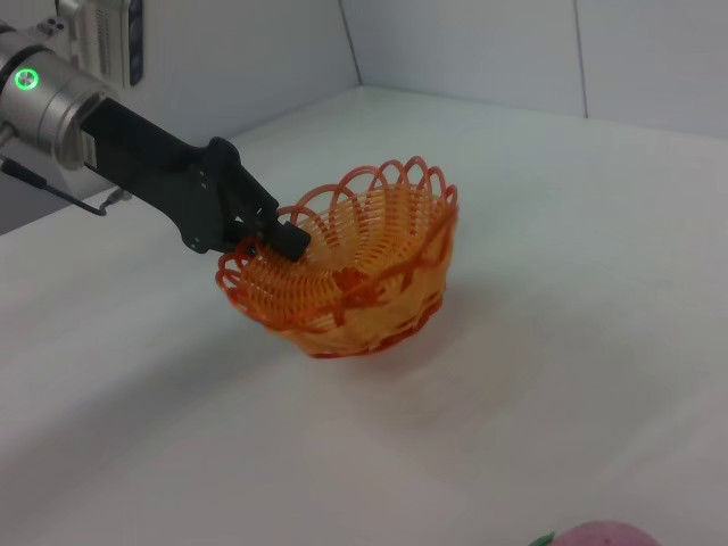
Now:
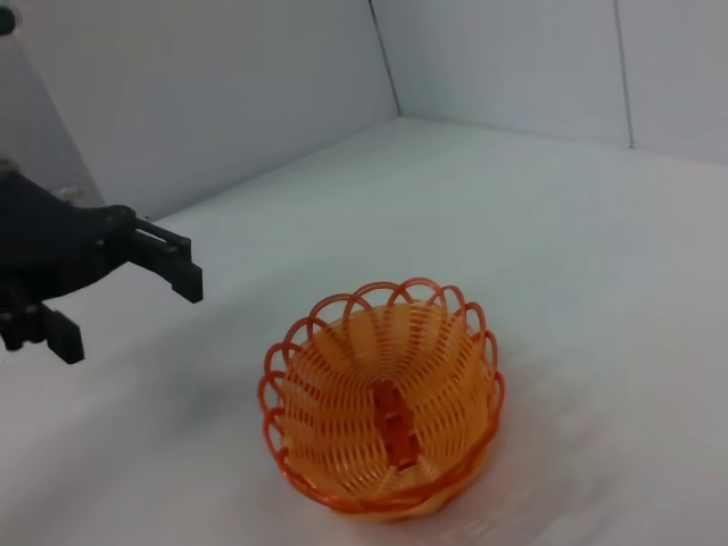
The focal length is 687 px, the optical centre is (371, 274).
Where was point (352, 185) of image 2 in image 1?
[312, 152]
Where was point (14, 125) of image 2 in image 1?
out of view
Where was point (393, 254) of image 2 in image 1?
hidden
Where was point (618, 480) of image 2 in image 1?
[561, 421]
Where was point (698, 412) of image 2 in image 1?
[638, 359]
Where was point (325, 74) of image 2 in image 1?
[286, 40]
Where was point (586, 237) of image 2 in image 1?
[539, 200]
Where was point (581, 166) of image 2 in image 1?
[537, 134]
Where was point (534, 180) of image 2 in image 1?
[491, 147]
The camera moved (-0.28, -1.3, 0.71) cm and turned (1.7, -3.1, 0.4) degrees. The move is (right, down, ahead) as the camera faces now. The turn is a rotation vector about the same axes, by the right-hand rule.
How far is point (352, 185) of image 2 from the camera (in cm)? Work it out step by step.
Same point in image 1: (312, 152)
Lens distortion: small
Without the rotation = (312, 152) rotated by (-1.7, 3.1, -0.4) degrees = (349, 174)
Shift in y = 174 - 185 = -11 px
Pixels from centre = 174 - 274 = -100 px
Depth = (focal length * move down - pixels from centre * move ahead) / shift = (687 * (-1.3) - (-100) * 0.71) / (-11) = (-893.1 - (-71)) / (-11) = -822.1 / (-11) = 74.7 cm
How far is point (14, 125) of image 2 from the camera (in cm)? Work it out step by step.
Same point in image 1: out of view, so can't triangulate
Depth: about 76.7 cm
